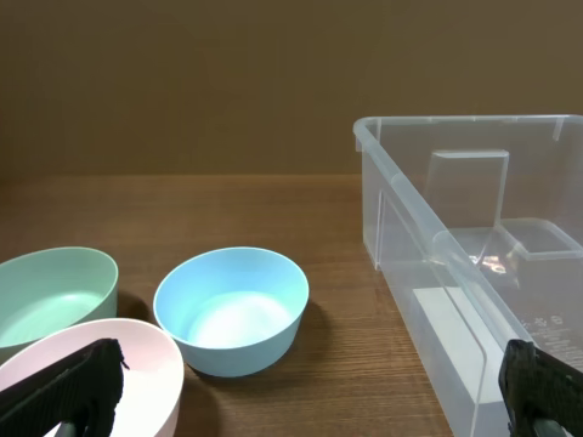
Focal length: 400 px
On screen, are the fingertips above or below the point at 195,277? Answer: The fingertips appear below the point at 195,277 in the picture.
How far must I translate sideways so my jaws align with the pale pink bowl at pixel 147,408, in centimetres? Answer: About 11.2 cm to the left.
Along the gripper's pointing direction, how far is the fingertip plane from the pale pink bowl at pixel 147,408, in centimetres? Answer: That'd be 11.0 cm.
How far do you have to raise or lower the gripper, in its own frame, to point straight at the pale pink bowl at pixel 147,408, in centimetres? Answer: It's 15.8 cm down.
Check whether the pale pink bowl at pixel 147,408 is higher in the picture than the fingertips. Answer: No.
